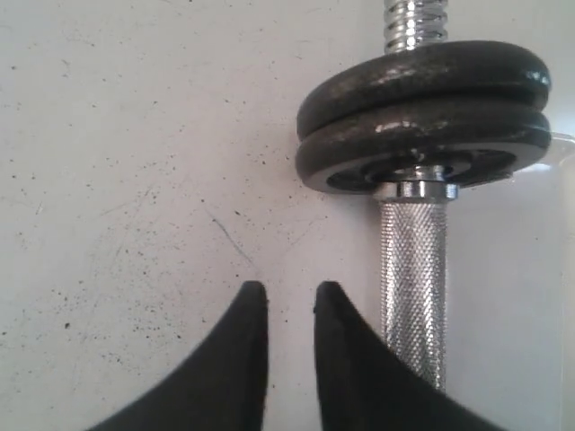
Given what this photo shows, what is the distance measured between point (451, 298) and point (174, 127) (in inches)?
7.55

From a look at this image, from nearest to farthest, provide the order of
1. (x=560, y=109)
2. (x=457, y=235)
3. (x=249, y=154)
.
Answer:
1. (x=249, y=154)
2. (x=457, y=235)
3. (x=560, y=109)

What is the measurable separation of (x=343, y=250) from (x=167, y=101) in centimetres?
11.0

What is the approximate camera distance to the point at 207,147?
0.579 feet

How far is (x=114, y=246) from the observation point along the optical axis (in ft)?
0.509

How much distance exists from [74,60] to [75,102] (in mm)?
14

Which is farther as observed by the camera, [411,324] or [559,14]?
[559,14]

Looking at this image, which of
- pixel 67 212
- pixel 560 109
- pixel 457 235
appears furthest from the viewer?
pixel 560 109

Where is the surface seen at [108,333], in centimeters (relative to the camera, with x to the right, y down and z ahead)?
(-6.1, 4.7, 15.3)

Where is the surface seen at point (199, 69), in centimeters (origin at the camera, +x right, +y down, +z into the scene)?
(-3.4, -4.9, 17.4)

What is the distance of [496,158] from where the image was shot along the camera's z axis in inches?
6.35

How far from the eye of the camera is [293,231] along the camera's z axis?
202 millimetres

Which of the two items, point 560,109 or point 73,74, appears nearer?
point 73,74

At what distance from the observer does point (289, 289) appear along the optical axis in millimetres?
200

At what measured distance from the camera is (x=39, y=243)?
0.465 ft

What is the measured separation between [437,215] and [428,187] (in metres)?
0.014

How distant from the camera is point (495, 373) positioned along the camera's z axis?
0.294 meters

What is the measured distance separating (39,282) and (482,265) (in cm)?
25.0

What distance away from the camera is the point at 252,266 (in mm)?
188

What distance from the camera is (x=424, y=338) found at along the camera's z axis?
174 millimetres

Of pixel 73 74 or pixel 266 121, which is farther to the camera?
pixel 266 121

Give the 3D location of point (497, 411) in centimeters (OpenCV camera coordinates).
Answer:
(14.0, 14.3, 29.5)

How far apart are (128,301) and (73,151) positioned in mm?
55
